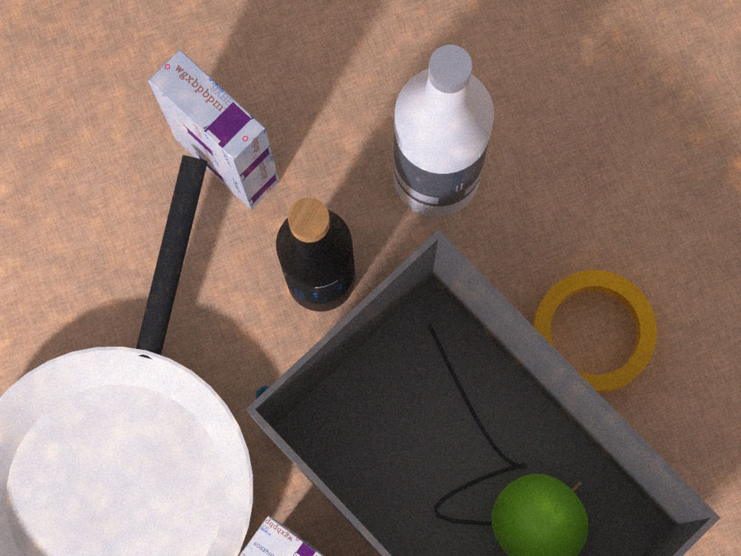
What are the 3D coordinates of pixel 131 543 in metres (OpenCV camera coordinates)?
(-0.201, 0.223, 1.326)

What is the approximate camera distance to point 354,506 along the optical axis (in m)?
1.33

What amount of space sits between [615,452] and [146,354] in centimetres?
39.5

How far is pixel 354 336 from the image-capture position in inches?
50.34

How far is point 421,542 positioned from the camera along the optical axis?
1.32 metres

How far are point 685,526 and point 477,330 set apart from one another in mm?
245

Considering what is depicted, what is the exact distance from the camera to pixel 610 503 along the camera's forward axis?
4.364 feet

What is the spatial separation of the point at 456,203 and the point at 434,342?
12.1cm

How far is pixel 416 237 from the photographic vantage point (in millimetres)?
1378

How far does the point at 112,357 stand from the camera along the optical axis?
132.3 cm

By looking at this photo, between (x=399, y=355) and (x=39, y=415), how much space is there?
0.31m

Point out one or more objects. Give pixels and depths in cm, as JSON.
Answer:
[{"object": "bottle", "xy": [441, 134], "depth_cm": 117.2}, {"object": "box", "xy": [215, 129], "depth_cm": 122.2}]

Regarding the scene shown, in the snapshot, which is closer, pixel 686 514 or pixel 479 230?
pixel 686 514

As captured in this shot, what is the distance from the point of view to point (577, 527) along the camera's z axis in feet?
4.12

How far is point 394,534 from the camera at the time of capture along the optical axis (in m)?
1.33

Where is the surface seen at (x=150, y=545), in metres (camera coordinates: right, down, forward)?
(-0.185, 0.225, 1.326)

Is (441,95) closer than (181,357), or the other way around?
(441,95)

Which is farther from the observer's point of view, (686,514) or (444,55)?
(686,514)
